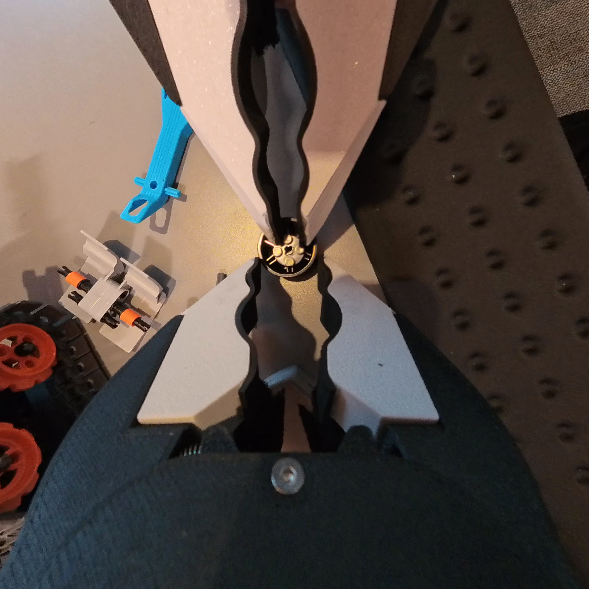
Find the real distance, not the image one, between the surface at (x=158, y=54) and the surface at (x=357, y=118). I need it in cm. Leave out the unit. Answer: 6.0
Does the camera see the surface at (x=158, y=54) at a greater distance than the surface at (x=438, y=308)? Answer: No
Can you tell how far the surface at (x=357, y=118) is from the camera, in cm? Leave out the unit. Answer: 8.1
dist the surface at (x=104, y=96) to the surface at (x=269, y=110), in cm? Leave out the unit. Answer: 10.2
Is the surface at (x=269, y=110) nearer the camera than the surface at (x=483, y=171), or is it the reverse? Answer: surface at (x=483, y=171)
